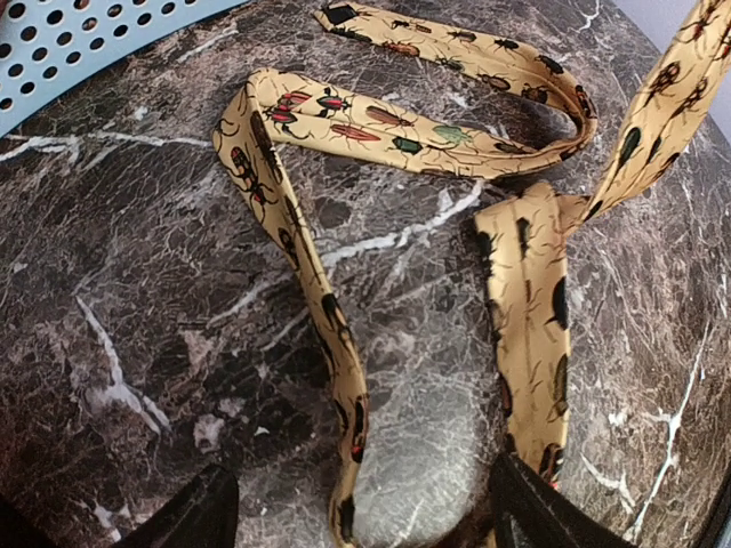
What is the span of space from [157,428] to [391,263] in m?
0.128

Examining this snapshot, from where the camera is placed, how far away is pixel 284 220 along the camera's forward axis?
154 millimetres

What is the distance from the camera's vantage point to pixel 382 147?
0.190 meters

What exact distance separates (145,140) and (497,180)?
7.49 inches

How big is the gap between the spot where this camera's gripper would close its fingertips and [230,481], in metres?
0.035

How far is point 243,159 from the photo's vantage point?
0.524ft

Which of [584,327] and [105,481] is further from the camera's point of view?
[584,327]

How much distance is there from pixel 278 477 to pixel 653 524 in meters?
0.253

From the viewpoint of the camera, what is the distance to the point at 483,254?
0.189 meters

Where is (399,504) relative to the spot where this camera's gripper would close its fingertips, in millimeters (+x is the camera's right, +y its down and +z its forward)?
(17, 47, 60)

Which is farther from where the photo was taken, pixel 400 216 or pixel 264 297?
pixel 400 216

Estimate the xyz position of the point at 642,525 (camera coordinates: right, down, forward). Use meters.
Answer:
(0.190, 0.166, 0.173)

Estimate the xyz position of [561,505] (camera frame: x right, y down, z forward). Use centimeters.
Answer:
(4.1, 4.6, 6.2)

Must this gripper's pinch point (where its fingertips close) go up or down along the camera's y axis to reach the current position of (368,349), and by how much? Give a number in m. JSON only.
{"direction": "up", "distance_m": 0.022}

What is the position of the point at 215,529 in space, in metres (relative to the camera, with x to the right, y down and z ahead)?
(-0.034, 0.061, 0.076)

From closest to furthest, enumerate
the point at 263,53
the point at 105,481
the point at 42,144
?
1. the point at 105,481
2. the point at 42,144
3. the point at 263,53

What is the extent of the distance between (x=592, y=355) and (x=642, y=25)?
0.467 meters

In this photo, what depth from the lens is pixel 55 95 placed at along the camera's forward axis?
0.159m

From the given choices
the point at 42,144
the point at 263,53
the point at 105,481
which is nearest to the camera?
the point at 105,481

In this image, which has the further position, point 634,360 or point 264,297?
point 634,360

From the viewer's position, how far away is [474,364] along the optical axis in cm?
17.7

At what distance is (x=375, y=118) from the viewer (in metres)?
0.188

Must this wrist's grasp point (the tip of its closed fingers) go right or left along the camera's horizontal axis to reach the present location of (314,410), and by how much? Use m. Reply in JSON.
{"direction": "left", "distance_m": 0.020}

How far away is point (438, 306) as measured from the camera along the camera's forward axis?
181 millimetres

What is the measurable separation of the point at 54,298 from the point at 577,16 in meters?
0.486

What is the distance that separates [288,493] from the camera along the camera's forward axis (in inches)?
5.71

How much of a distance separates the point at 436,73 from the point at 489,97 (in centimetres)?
3.8
